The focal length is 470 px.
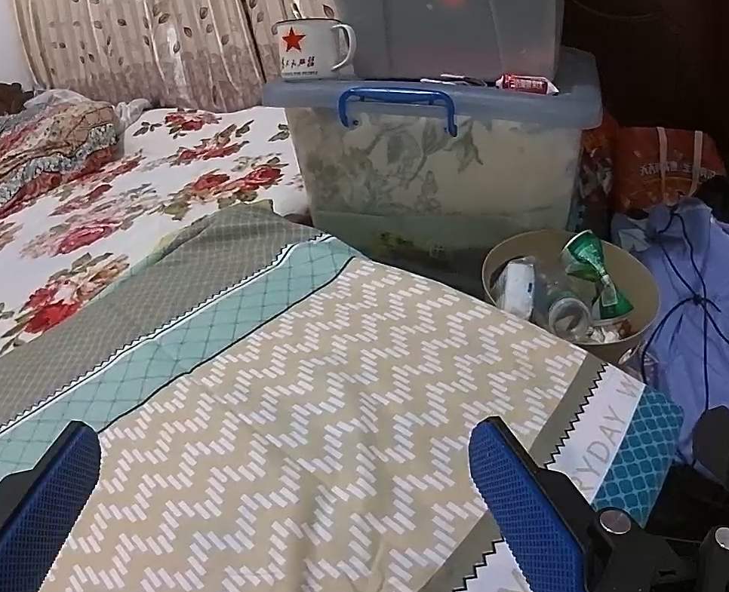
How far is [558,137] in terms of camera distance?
1.621ft

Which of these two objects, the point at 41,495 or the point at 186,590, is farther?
the point at 186,590

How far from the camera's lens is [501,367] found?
0.381m

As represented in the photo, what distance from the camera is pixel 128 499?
27.9cm

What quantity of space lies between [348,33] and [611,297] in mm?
467

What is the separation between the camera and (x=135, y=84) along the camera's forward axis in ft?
5.083

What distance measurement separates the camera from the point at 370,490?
0.288 metres

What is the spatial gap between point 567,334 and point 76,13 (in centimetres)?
213.8

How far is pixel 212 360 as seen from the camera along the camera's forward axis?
41.1 centimetres

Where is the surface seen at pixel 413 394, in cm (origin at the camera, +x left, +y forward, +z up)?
(-4.0, 36.2, -7.7)

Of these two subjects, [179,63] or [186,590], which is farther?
[179,63]

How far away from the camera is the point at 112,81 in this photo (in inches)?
62.07

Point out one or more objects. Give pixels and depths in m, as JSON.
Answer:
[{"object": "zigzag-patterned bedspread", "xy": [301, 434], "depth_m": 0.333}, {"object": "enamel mug", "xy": [310, 47], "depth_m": 0.567}]

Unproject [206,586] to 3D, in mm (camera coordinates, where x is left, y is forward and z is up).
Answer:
(89, 229, -177)

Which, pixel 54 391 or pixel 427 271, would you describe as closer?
pixel 54 391

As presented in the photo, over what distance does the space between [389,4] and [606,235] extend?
2.243 ft

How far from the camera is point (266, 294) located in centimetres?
50.2

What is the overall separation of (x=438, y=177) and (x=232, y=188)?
51.6cm
